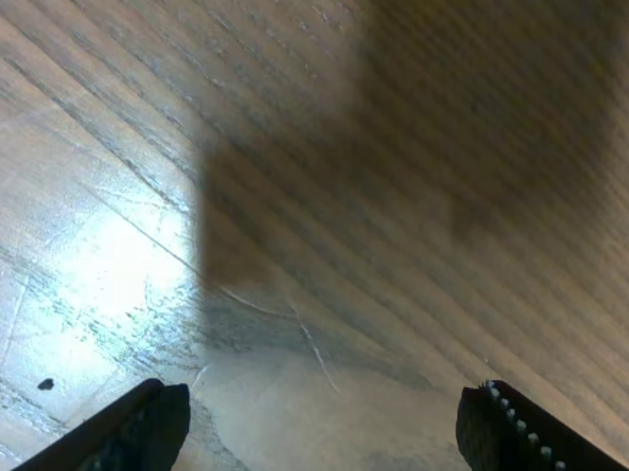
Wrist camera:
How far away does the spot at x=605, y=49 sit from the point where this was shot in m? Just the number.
0.125
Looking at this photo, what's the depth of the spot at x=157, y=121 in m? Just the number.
0.120
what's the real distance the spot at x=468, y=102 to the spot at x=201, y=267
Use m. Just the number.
0.085
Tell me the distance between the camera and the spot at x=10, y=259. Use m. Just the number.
0.124
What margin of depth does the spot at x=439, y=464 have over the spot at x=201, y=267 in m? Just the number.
0.024
